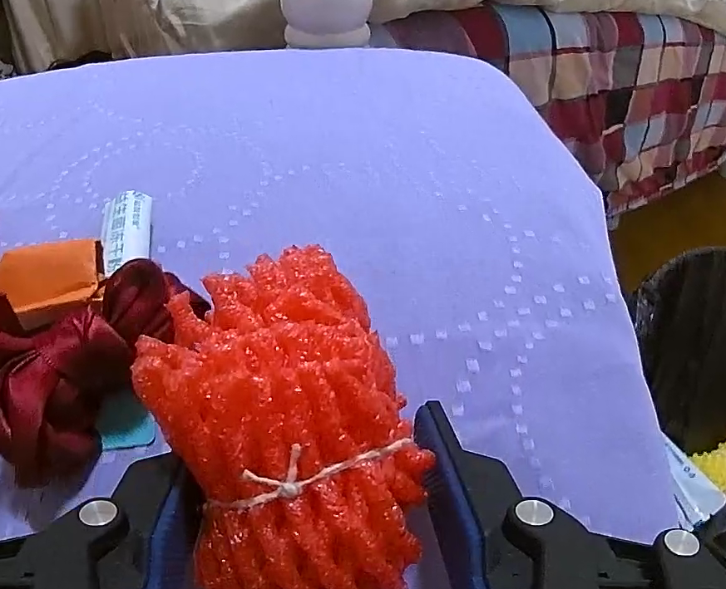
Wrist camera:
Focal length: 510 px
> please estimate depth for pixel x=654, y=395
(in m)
0.327 m.
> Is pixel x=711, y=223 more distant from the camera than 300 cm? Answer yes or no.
No.
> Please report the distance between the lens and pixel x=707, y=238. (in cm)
116.3 cm.
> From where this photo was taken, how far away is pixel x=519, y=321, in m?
0.154 m.
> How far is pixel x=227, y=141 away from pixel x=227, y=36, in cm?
19.0 cm.
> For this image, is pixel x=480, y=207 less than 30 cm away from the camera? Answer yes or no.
Yes.
